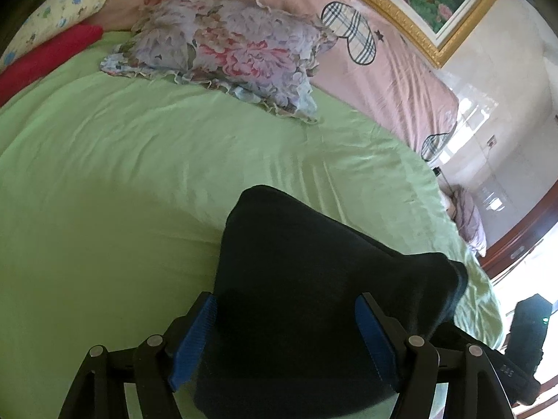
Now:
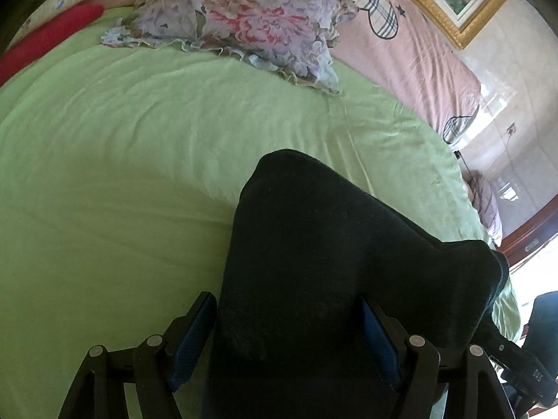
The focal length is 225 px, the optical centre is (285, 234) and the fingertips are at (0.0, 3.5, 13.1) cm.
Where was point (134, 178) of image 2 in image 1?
[138, 203]
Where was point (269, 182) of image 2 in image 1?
[250, 211]
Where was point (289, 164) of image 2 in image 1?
[266, 197]
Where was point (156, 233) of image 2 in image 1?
[158, 249]
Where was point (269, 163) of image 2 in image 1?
[249, 195]
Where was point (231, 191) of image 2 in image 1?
[217, 217]
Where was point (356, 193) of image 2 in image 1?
[320, 219]
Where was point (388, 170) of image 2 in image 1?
[360, 191]
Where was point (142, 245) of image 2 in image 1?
[147, 257]
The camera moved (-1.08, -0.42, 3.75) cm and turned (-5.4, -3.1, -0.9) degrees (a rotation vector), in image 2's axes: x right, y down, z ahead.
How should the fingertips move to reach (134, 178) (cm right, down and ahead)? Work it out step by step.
Match in image 1: (138, 203)
Lens distortion: significant, but it mostly cancels in the depth
With the camera's turn undone = (138, 203) rotated by (5.4, 3.1, 0.9) degrees = (153, 180)
Shift in x = 153 - 134 = 19 px
Pixels from centre = 153 - 285 = -132 px
Depth = (focal length × move right - pixels from centre × move ahead) / shift = (225 × (-1.08) - (-132) × 3.75) / 19 = (-243 - (-495)) / 19 = 252 / 19 = 13.3 cm
Right of the camera ≈ -10.9 cm
Down from the camera ≈ -4.1 cm
From the fingertips = (right, down, depth) - fingertips = (-10.9, -4.1, 13.3) - (0.0, 3.5, 13.1) = (-10.9, -7.6, 0.2) cm
If I closed now, would that point be between the fingertips? no
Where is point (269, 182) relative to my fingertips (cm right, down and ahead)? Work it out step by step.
Match in image 1: (250, 211)
Lens distortion: small
With the camera's turn undone = (250, 211) rotated by (5.4, 3.1, 0.9) degrees = (263, 189)
Shift in y = 189 - 182 = 7 px, too small to triangulate
Depth ≈ 12.0 cm
Right of the camera = (x - centre x) × depth / focal length = (269 - 285) × 12.0 / 225 = -0.9 cm
Down from the camera = (y - centre y) × depth / focal length = (182 - 234) × 12.0 / 225 = -2.8 cm
From the fingertips = (right, down, depth) - fingertips = (-0.9, -2.8, 12.0) - (0.0, 3.5, 13.1) = (-0.9, -6.3, -1.1) cm
If I closed now, would that point be between the fingertips? no
